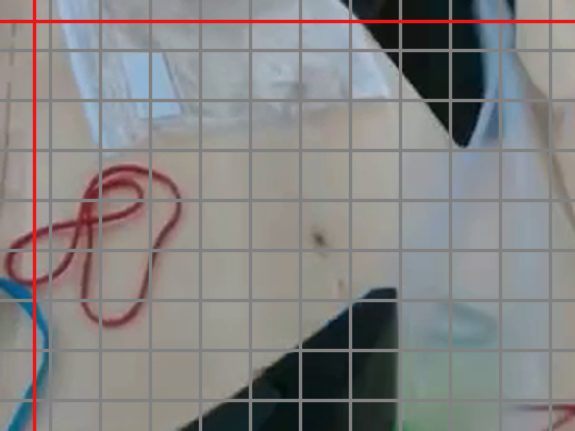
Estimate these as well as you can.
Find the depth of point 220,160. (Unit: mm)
roughly 351mm
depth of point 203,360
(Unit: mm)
roughly 304mm
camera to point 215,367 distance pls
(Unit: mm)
roughly 303mm
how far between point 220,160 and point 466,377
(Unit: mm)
roughly 159mm
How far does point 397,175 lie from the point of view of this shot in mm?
roughly 354mm
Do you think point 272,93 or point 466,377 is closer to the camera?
point 466,377
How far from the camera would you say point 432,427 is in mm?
roughly 294mm
